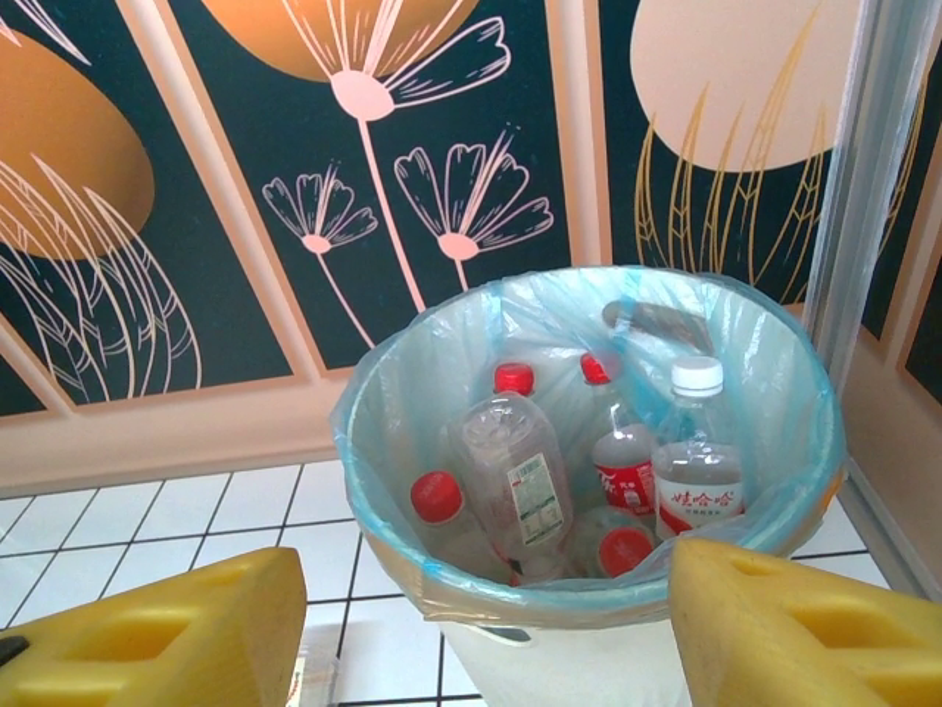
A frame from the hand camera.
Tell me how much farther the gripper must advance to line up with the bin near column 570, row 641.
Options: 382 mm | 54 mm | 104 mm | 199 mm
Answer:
104 mm
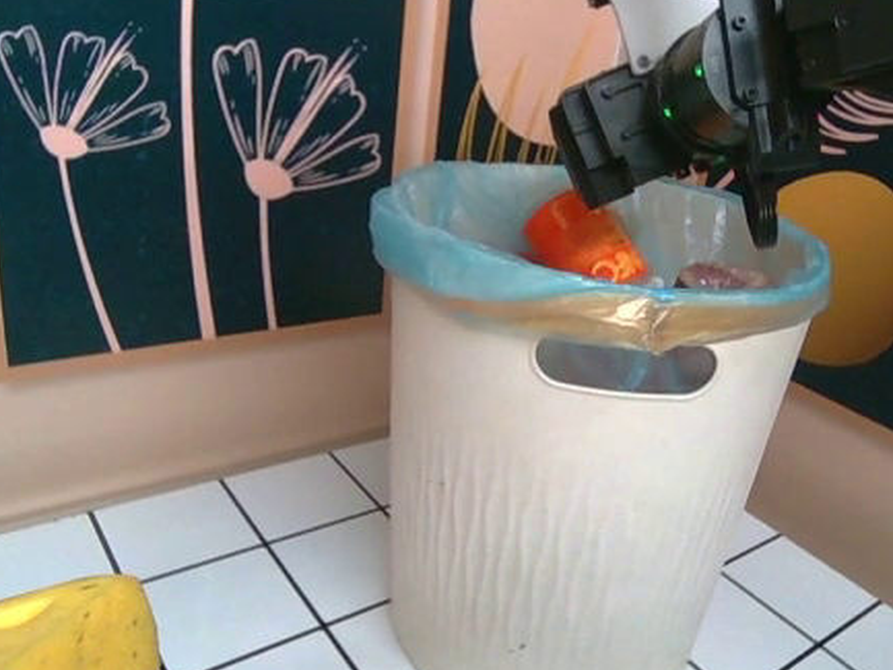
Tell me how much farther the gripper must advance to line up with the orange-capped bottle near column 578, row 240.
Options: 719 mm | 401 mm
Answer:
401 mm
